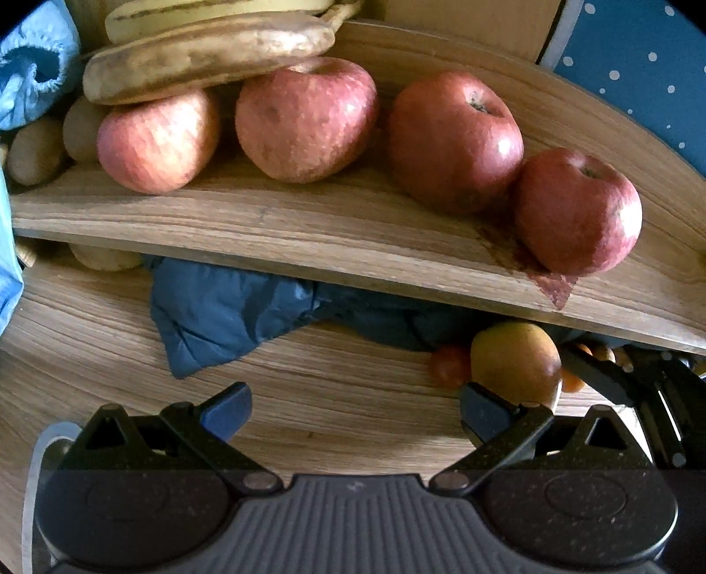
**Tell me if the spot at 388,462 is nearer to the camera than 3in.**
no

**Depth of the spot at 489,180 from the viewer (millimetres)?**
approximately 125mm

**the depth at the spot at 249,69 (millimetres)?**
approximately 94mm

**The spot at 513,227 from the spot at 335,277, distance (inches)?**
approximately 3.9in

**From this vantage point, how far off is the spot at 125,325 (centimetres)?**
approximately 17.9cm

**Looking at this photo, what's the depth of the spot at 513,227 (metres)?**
approximately 0.157m

